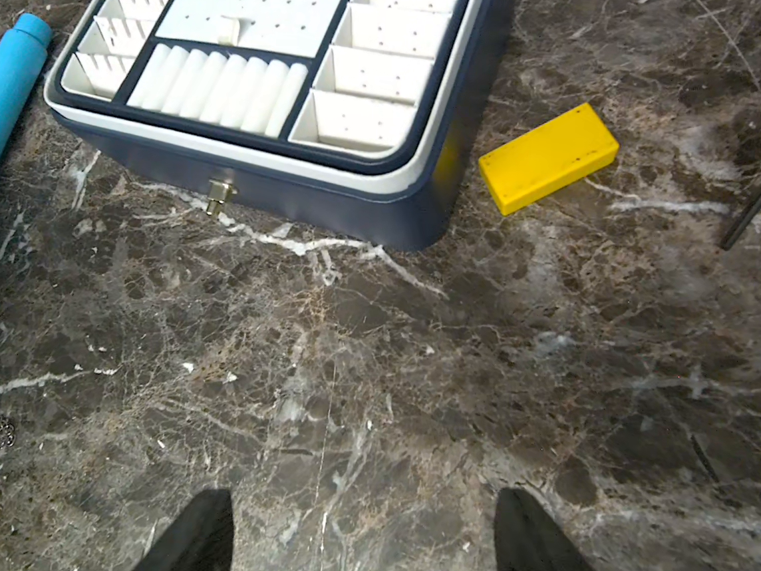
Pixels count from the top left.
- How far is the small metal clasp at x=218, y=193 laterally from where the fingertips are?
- 0.077 m left
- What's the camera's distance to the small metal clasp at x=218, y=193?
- Approximately 0.243 m
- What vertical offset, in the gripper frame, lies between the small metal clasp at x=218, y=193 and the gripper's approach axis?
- 0.005 m up
